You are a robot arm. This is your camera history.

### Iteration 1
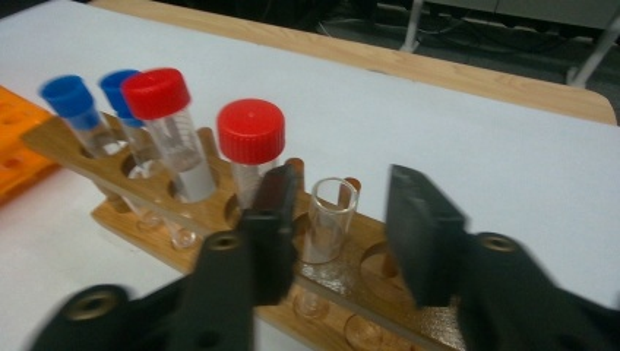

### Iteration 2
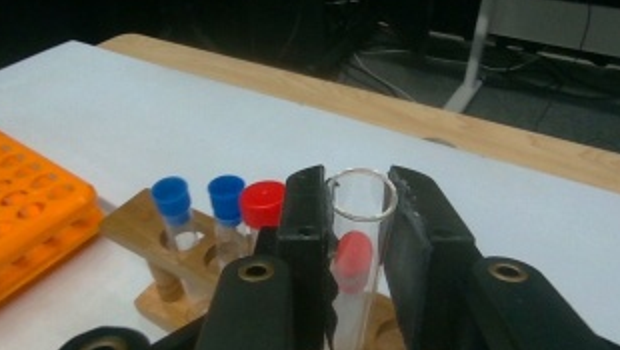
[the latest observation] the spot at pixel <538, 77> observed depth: 1854 mm.
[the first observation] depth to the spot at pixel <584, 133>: 283 mm.
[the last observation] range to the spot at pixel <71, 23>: 1337 mm.
